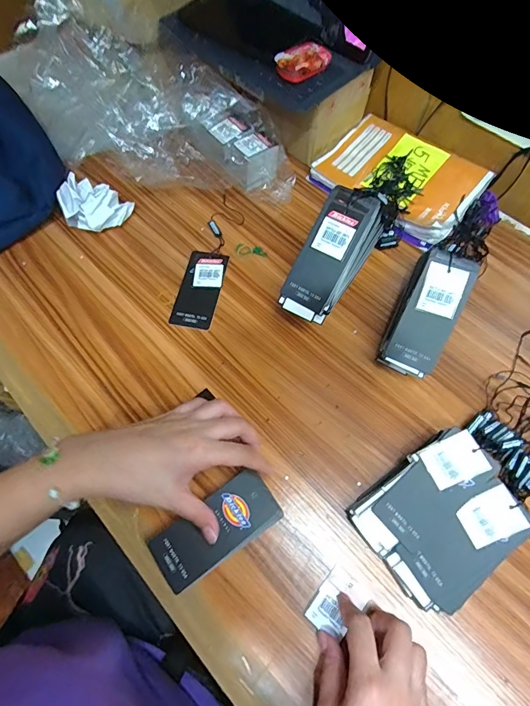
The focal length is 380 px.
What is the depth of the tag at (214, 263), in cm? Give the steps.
Endpoints: (224, 193), (179, 327)
Actual size ≈ 17.6 cm
Apparent size = √((224 − 179)² + (327 − 193)²) = 141 px
Distance from the camera = focal length × actual size / apparent size = 380 × 17.6 / 141 = 47.4 cm
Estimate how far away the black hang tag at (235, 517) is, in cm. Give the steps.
Endpoints: (159, 571), (269, 490)
Actual size ≈ 12.2 cm
Apparent size = √((269 − 159)² + (571 − 490)²) = 137 px
Distance from the camera = focal length × actual size / apparent size = 380 × 12.2 / 137 = 33.8 cm
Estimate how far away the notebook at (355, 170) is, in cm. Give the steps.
Endpoints: (340, 140), (463, 216)
Actual size ≈ 19.9 cm
Apparent size = √((463 − 340)² + (216 − 140)²) = 145 px
Distance from the camera = focal length × actual size / apparent size = 380 × 19.9 / 145 = 52.2 cm
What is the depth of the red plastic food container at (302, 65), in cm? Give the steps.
Endpoints: (278, 74), (329, 51)
Actual size ≈ 6.8 cm
Apparent size = √((329 − 278)² + (74 − 51)²) = 56 px
Distance from the camera = focal length × actual size / apparent size = 380 × 6.8 / 56 = 46.1 cm
